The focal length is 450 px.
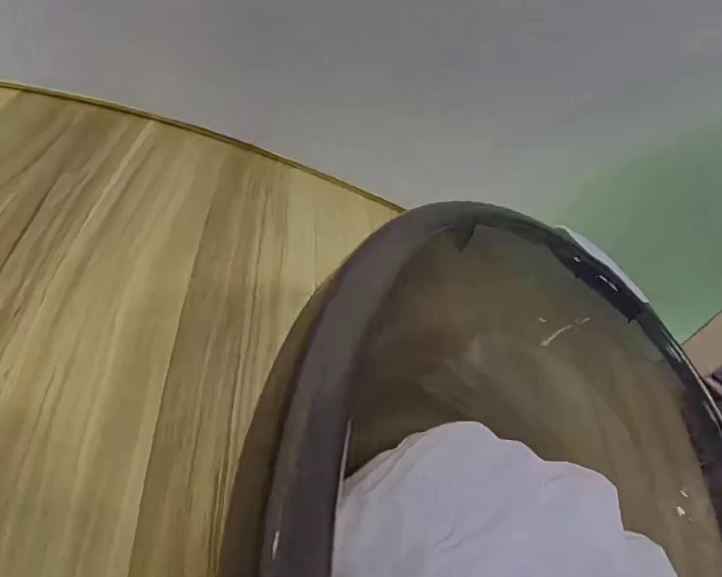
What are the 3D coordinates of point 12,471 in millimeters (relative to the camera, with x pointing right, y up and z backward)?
(-157, -77, -151)

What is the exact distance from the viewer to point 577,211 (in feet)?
1.748

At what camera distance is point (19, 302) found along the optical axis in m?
0.211

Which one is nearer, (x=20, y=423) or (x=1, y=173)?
(x=20, y=423)

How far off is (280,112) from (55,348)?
31.1 centimetres

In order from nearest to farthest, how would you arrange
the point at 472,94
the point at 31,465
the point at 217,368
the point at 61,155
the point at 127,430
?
the point at 31,465 < the point at 127,430 < the point at 217,368 < the point at 61,155 < the point at 472,94

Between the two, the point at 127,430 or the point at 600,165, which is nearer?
the point at 127,430

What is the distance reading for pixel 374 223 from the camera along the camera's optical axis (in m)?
0.472

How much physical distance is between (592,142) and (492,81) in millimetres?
142

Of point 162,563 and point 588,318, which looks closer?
point 162,563

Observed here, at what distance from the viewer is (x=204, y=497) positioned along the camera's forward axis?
0.195 meters

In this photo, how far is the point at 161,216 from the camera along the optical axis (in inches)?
12.61

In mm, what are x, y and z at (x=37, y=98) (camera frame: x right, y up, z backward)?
(-299, 210, -352)

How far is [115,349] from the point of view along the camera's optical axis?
0.739 ft

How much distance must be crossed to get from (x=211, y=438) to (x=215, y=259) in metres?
0.142

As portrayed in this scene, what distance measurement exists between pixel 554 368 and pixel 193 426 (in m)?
0.223

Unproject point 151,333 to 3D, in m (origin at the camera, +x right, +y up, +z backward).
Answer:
(-0.122, -0.023, -0.245)

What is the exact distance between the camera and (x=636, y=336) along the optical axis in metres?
0.274

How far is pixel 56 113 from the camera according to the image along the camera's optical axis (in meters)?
0.349

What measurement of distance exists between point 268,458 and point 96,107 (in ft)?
1.454

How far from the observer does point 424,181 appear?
1.626ft

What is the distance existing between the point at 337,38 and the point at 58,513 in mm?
418

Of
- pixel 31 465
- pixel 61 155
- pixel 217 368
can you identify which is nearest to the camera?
pixel 31 465
